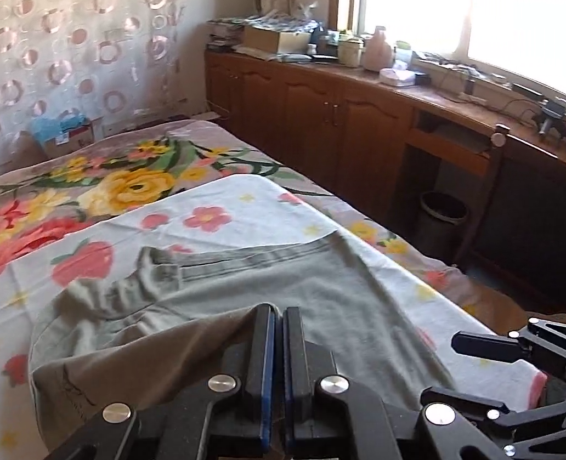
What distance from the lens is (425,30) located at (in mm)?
1461

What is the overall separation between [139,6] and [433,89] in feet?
5.608

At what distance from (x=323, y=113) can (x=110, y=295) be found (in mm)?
1433

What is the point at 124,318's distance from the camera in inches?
10.77

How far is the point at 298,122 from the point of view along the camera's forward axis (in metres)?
1.683

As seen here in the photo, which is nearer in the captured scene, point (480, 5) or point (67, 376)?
point (67, 376)

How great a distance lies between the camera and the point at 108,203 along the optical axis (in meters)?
0.927

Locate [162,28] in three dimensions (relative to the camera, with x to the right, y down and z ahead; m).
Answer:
(-0.747, -1.265, 1.761)

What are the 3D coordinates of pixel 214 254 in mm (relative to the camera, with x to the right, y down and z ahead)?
(-73, 26, 360)

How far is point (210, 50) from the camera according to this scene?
2.012m

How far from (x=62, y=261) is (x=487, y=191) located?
85.1cm

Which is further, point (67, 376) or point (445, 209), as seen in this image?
point (445, 209)

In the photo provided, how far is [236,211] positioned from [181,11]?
6.609 ft

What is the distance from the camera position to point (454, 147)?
1.112 meters

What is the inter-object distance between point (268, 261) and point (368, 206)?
1.277 m

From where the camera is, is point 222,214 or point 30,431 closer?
point 30,431

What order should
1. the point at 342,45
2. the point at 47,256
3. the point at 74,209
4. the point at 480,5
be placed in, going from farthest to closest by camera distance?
1. the point at 342,45
2. the point at 480,5
3. the point at 74,209
4. the point at 47,256

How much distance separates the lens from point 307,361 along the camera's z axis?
0.090 m

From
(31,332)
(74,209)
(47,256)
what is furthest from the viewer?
(74,209)

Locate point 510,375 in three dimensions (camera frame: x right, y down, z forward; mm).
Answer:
(209, 131, 240)

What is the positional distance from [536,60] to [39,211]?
2058mm

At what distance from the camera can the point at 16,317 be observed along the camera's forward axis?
0.265 meters

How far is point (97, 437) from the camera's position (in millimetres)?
56
